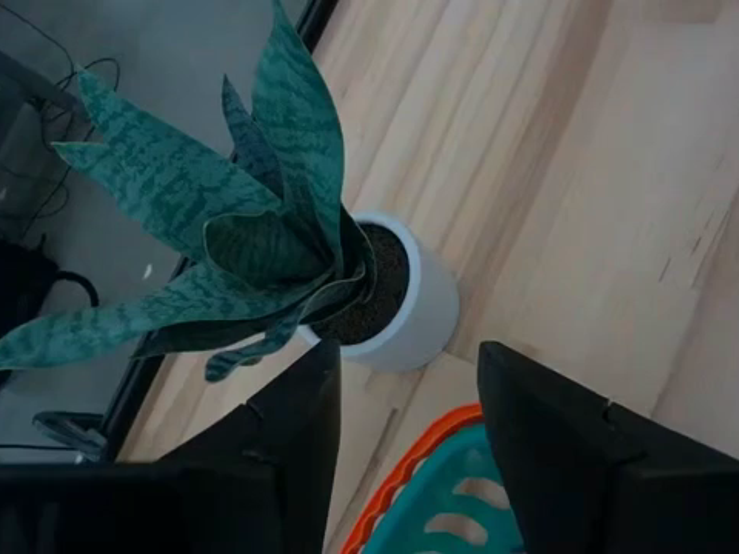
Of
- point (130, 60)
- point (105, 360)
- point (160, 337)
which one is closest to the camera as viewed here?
point (160, 337)

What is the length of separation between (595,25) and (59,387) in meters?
2.13

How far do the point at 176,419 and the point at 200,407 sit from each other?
31mm

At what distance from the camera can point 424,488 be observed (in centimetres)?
24.2

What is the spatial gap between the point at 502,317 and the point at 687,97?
0.612 feet

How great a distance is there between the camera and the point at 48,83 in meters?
2.38

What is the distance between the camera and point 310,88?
0.20m

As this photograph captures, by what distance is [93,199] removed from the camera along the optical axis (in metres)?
2.20

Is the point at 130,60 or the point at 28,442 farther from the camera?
the point at 130,60

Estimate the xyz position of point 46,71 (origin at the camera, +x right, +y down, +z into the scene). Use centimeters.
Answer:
(-187.8, -119.7, 286.6)

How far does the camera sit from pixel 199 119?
205.1 centimetres

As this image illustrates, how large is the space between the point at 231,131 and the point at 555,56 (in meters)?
0.26

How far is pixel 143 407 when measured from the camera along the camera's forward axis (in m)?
0.47

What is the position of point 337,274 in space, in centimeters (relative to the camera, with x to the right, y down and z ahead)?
(-1.6, -0.1, 25.7)

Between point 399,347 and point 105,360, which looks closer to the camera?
point 399,347

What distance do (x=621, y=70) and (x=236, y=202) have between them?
0.29 m

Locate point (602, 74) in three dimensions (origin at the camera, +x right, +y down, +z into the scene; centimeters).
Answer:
(16.7, -14.5, 35.7)

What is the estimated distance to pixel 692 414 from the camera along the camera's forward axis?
0.27m

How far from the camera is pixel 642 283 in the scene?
0.30 meters

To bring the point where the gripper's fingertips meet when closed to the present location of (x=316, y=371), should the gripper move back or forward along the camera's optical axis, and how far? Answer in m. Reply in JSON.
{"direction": "back", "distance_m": 0.022}

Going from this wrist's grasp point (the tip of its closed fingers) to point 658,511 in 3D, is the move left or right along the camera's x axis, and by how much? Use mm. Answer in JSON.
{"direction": "right", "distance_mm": 21}

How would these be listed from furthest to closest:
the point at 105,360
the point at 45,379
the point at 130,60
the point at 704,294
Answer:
the point at 130,60 > the point at 45,379 > the point at 105,360 > the point at 704,294

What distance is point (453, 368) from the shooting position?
0.34 m

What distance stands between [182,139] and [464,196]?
0.719ft

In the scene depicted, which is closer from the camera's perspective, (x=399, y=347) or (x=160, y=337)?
(x=160, y=337)

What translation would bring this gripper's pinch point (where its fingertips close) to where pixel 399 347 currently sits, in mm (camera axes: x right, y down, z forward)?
(9, 23, 197)

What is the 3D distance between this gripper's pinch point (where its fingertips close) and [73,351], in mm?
155
